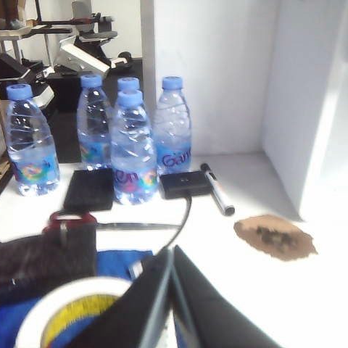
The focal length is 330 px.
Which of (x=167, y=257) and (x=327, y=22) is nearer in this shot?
(x=167, y=257)

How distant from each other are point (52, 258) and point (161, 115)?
0.266m

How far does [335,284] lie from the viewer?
0.346m

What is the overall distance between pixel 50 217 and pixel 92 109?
18.1 cm

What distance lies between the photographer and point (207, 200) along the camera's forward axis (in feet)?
1.578

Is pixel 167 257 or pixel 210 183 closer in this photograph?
pixel 167 257

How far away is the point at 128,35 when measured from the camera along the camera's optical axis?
5.689m

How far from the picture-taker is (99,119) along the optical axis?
52.3cm

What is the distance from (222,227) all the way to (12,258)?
0.812 ft

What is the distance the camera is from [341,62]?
12.89 inches

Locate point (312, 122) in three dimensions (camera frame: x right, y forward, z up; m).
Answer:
(0.161, 0.385, 0.059)

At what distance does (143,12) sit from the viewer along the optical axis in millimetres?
506

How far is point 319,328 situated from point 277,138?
290 mm

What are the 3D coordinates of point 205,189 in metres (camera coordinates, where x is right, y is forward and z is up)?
(0.047, 0.488, -0.022)

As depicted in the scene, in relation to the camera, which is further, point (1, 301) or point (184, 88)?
point (184, 88)

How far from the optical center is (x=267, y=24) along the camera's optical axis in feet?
1.638

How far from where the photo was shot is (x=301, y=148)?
420mm
